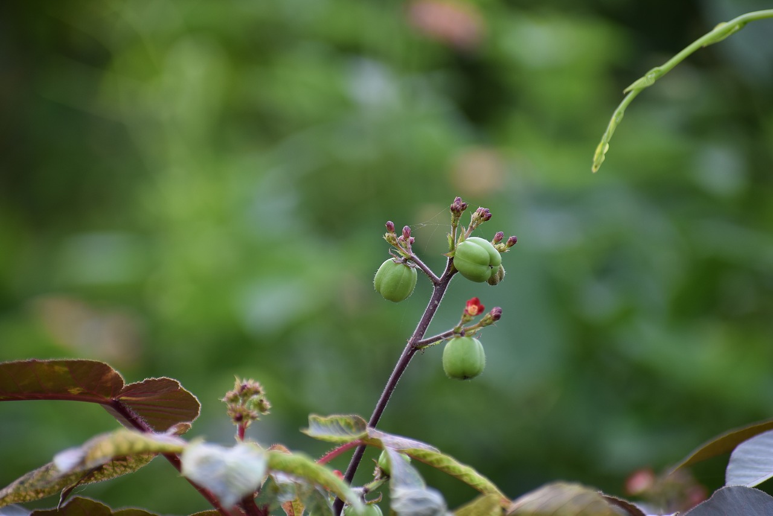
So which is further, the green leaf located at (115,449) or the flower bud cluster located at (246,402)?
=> flower bud cluster
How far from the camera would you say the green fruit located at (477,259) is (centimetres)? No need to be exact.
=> 31
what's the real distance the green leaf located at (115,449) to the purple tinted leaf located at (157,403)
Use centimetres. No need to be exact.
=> 6
